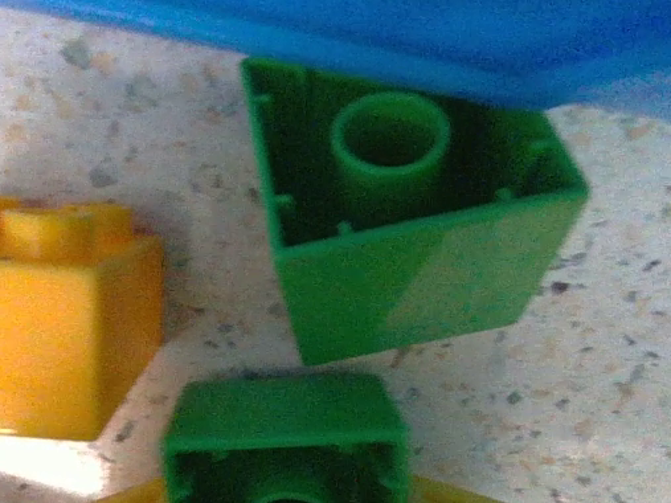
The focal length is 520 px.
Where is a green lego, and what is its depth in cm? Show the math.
Location: (420, 229)
Edges: (268, 213), (573, 163)
Size in the image = √((573 − 268)² + (213 − 163)²) = 309 px
Physical size ≈ 3.1 cm
Depth = focal length × physical size / size in the image = 520 × 3.1 / 309 = 5.2 cm
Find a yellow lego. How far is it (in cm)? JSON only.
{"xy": [11, 318], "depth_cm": 5.2}
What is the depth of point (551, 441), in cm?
9.2
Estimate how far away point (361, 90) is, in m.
0.07
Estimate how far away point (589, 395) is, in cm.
8.9
